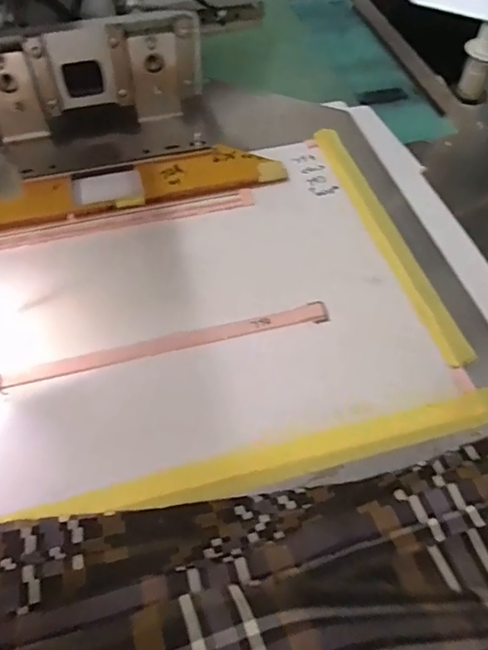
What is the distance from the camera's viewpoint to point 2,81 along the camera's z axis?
1.385 feet

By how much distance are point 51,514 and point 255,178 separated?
1.085 ft

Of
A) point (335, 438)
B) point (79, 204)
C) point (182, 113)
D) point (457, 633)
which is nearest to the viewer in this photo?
point (457, 633)

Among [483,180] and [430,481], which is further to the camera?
[483,180]

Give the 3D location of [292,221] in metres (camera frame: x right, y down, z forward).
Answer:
(0.044, -0.096, 0.457)

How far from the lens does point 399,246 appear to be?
0.439 metres

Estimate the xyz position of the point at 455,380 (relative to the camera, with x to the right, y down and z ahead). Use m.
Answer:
(0.154, 0.039, 0.380)

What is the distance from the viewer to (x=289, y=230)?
1.483ft

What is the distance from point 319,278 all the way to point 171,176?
0.173 m

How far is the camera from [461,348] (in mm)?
389

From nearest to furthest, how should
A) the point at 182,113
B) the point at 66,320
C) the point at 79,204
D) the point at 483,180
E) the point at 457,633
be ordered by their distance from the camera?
the point at 457,633, the point at 66,320, the point at 79,204, the point at 182,113, the point at 483,180

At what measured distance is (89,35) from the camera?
422 mm

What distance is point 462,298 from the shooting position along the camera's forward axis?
1.381 ft

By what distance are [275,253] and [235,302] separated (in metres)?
0.059

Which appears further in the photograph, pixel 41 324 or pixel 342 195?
pixel 342 195

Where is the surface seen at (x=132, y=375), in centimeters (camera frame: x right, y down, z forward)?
(-8.6, 3.8, 38.1)

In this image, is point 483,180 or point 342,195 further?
point 483,180

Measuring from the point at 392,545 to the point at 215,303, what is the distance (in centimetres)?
22.0

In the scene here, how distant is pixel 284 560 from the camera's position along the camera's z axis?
0.965ft

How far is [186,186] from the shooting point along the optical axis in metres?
0.467

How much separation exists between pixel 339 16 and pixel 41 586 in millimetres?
734

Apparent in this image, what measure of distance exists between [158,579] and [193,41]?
438mm

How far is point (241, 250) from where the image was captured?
1.444 ft
